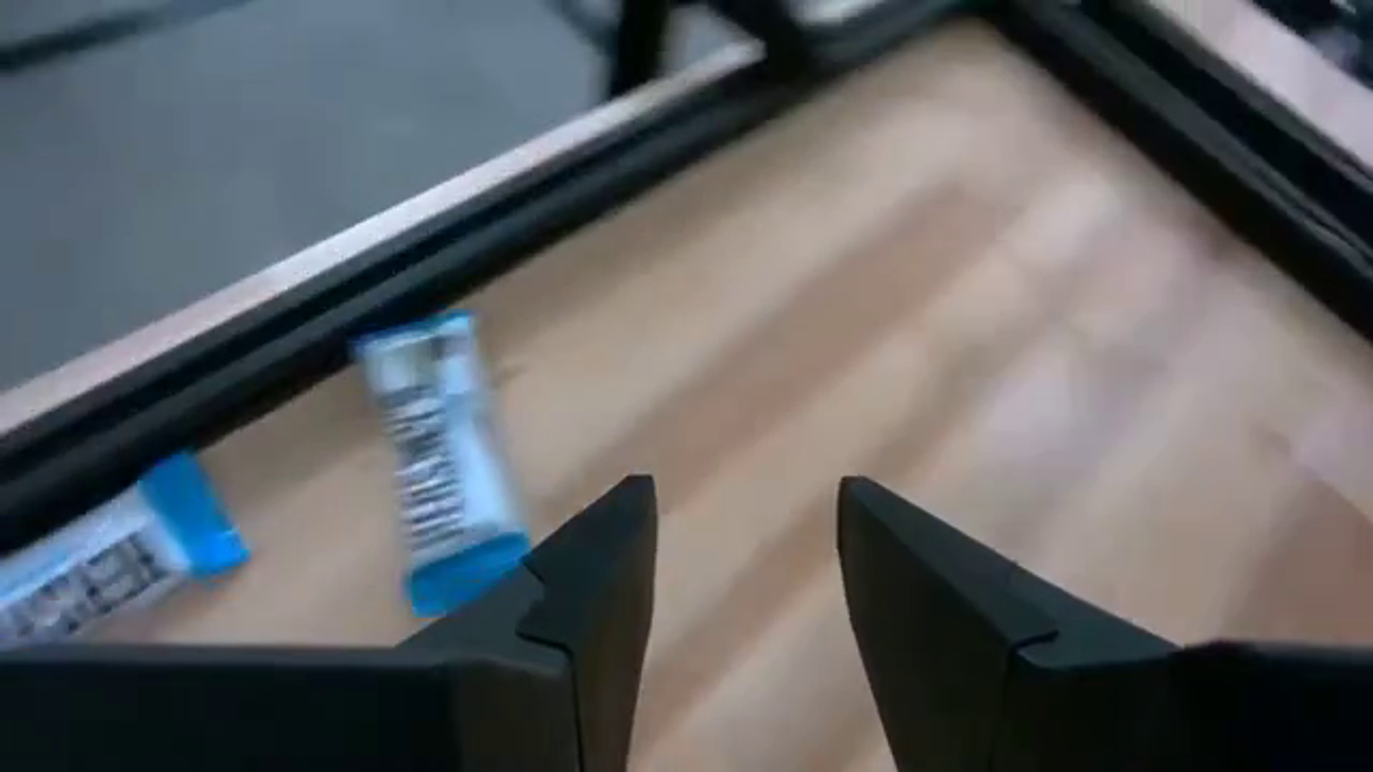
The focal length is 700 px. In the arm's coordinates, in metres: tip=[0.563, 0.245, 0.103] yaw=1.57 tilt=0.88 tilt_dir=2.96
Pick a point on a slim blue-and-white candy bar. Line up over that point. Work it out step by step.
Slim blue-and-white candy bar: pixel (421, 361)
Spot straight below the gripper: (651, 631)
Gap right in the picture ≈ -0.072 m
Gap up in the picture ≈ 0.068 m
Picture right, in the arm's axes = (cos(yaw), sin(yaw)) = (cos(1.57), sin(1.57)) = (0.001, 1.000)
Picture up, in the arm's axes = (-sin(yaw), cos(yaw)) = (-1.000, 0.001)
Move = gap right * picture right + gap up * picture up = -0.072 * (0.001, 1.000) + 0.068 * (-1.000, 0.001) = (-0.068, -0.072) m
New position = tip + move = (0.563, 0.245) + (-0.068, -0.072) = (0.495, 0.173) m
Distance to move = sqrt((-0.068)^2 + (-0.072)^2) = 0.099 m
Already lined up (within 0.02 m)? 0.099 >= 0.02, so no
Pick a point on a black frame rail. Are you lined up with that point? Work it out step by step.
Black frame rail: pixel (1260, 168)
Spot straight below the gripper: (651, 631)
Gap right in the picture ≈ 0.283 m
Gap up in the picture ≈ 0.217 m
Picture right, in the arm's axes = (cos(yaw), sin(yaw)) = (cos(1.57), sin(1.57)) = (0.001, 1.000)
Picture up, in the arm's axes = (-sin(yaw), cos(yaw)) = (-1.000, 0.001)
Move = gap right * picture right + gap up * picture up = 0.283 * (0.001, 1.000) + 0.217 * (-1.000, 0.001) = (-0.217, 0.283) m
New position = tip + move = (0.563, 0.245) + (-0.217, 0.283) = (0.346, 0.528) m
Distance to move = sqrt((-0.217)^2 + 0.283^2) = 0.357 m
Lined up (within 0.02 m)? 0.357 >= 0.02, so no
